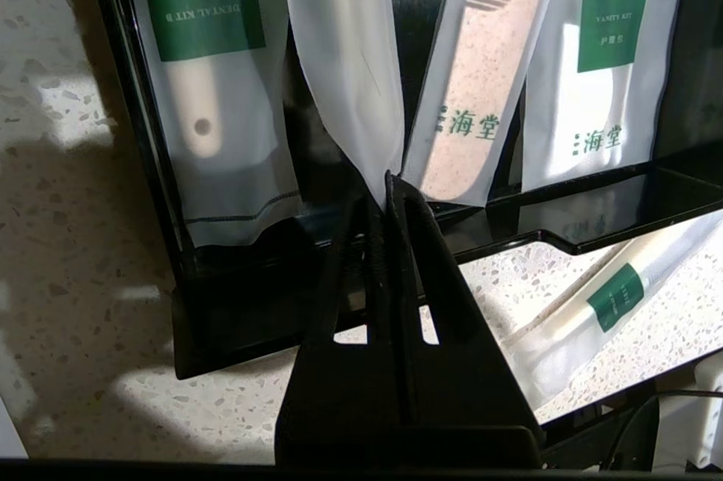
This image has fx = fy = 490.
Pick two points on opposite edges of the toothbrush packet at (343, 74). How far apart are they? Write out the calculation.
True size ≈ 2.8 cm
Edges: (305, 79), (399, 69)
Apparent size = sqrt((399 - 305)^2 + (79 - 69)^2) = 95 px
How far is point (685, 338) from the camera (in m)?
0.297
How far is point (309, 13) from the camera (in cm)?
12.8
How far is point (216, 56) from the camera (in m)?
0.130
